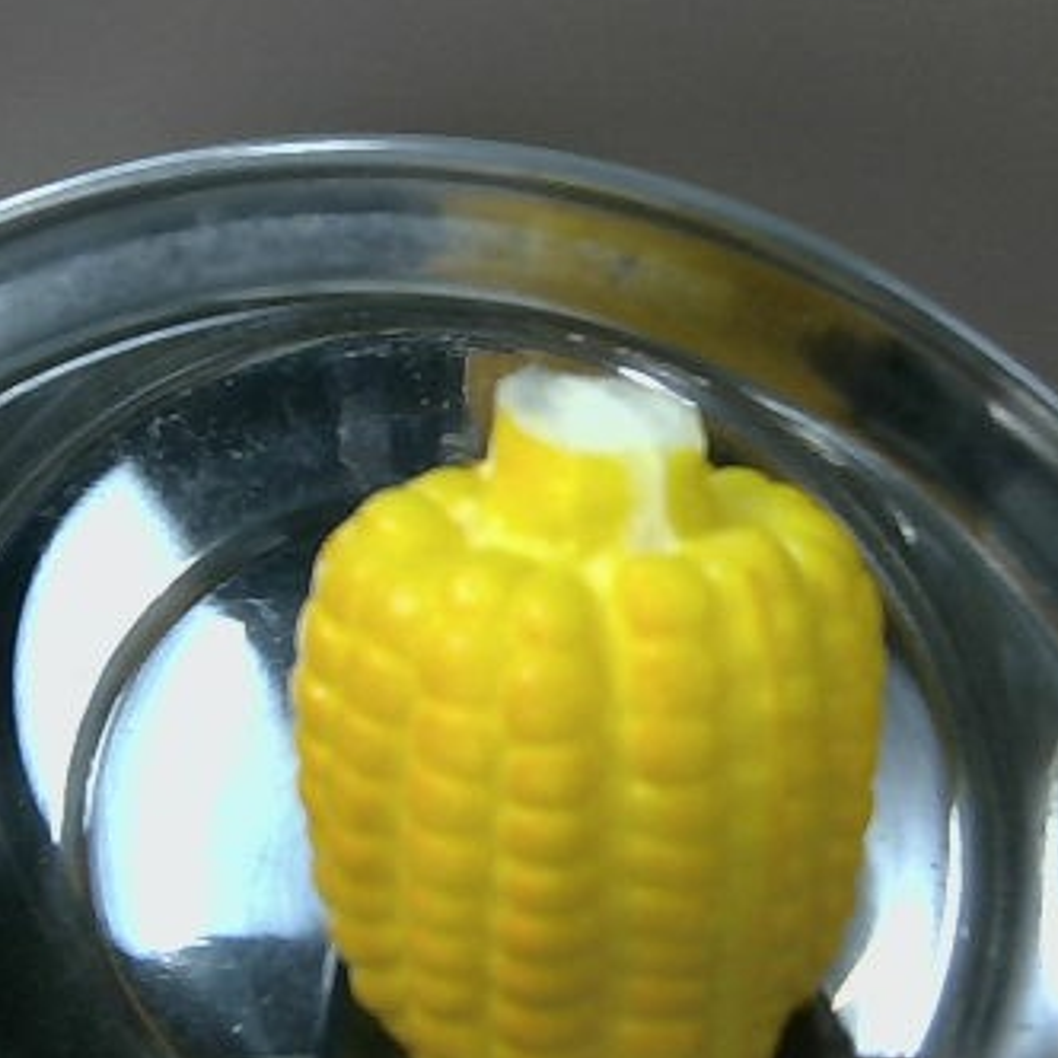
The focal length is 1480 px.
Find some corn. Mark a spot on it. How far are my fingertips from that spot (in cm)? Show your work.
Where the fingertips would meet: pixel (561, 992), depth ≈ 16.0 cm
Corn: pixel (591, 651), depth ≈ 11.1 cm
Ahead = object depth − fingertip depth = 11.1 − 16.0 = -4.9 cm
Right of the fingertips ≈ -0.1 cm
Down from the fingertips ≈ -4.3 cm
Total distance = √(ahead² + right² + down²) = √((-4.9)² + (-0.1)² + (-4.3)²) = 6.5 cm
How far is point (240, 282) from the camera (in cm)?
16.7
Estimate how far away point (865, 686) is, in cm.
11.8
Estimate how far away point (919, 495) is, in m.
0.17
